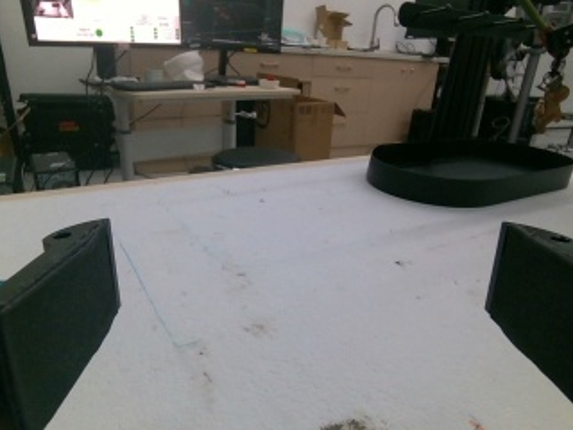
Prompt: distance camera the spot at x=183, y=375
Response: 0.18 meters

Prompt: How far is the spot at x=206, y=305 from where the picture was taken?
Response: 0.23 meters

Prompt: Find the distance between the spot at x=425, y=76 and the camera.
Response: 3.10 meters

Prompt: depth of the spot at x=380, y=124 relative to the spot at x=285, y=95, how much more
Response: 1.33 meters

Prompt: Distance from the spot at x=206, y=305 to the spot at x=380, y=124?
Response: 2.99 meters

